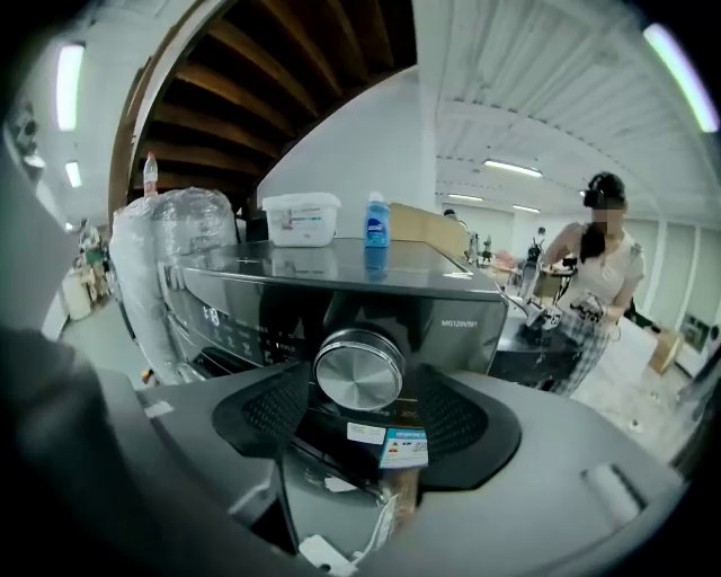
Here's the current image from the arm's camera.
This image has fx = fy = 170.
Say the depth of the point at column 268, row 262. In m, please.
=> 0.150 meters
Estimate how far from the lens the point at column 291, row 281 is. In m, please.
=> 0.121 meters
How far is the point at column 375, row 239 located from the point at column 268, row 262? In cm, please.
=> 23.3 centimeters
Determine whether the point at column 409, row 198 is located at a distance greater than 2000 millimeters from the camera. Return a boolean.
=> False
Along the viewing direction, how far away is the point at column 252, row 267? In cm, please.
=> 13.1 centimeters
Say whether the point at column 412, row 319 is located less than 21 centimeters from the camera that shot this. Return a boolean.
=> True
